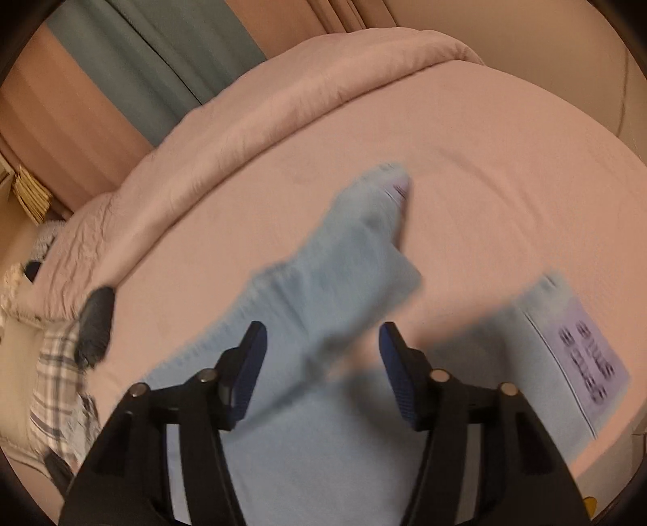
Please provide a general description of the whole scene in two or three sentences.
A light blue denim item, with a lilac patch bearing dark lettering, lies on a pink-covered bed in front of a two-fingered black gripper. Pink bedding is folded back along the far part of the bed, with peach and grey-green curtains behind it. Several other items, including a checked fabric, are visible at the left side.
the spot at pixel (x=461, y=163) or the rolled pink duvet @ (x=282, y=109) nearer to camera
The spot at pixel (x=461, y=163).
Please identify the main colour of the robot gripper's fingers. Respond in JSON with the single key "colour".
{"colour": "black"}
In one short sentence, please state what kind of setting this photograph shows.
The photograph shows a bed in what appears to be a bedroom.
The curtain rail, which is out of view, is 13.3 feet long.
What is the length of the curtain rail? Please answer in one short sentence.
The curtain rail is 13.3 feet long.
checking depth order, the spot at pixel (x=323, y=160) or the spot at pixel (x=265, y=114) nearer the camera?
The spot at pixel (x=323, y=160).
